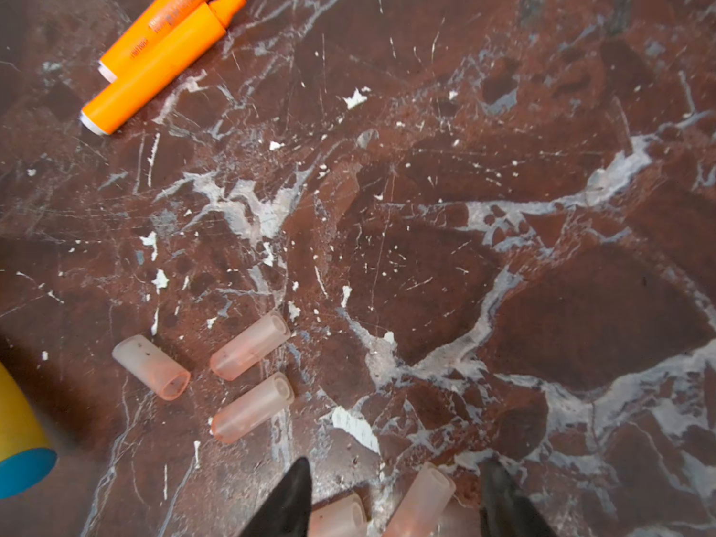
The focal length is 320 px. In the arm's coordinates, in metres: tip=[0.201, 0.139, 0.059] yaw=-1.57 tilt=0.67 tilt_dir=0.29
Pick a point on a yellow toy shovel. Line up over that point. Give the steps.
Yellow toy shovel: pixel (10, 456)
Spot straight below the gripper: (413, 429)
Error right in the image ≈ -0.178 m
Error up in the image ≈ -0.011 m
Image right, in the arm's axes = (cos(yaw), sin(yaw)) = (cos(-1.57), sin(-1.57)) = (0.001, -1.000)
Image up, in the arm's axes = (-sin(yaw), cos(yaw)) = (1.000, 0.001)
Move = error right × image right + error up × image up = -0.178 × (0.001, -1.000) + (-0.011) × (1.000, 0.001) = (-0.011, 0.178) m
New position = tip + move = (0.201, 0.139) + (-0.011, 0.178) = (0.190, 0.317) m
Distance to move = √((-0.011)² + 0.178²) = 0.178 m
Lined up before the move (within 0.02 m)? 0.178 ≥ 0.02, so no
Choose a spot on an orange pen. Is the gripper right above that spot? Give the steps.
Orange pen: pixel (182, 46)
Spot straight below the gripper: (413, 429)
Error right in the image ≈ -0.131 m
Error up in the image ≈ 0.197 m
Image right, in the arm's axes = (cos(yaw), sin(yaw)) = (cos(-1.57), sin(-1.57)) = (0.001, -1.000)
Image up, in the arm's axes = (-sin(yaw), cos(yaw)) = (1.000, 0.001)
Move = error right × image right + error up × image up = -0.131 × (0.001, -1.000) + 0.197 × (1.000, 0.001) = (0.197, 0.131) m
New position = tip + move = (0.201, 0.139) + (0.197, 0.131) = (0.398, 0.270) m
Distance to move = √(0.197² + 0.131²) = 0.237 m
Lined up (within 0.02 m)? 0.237 ≥ 0.02, so no
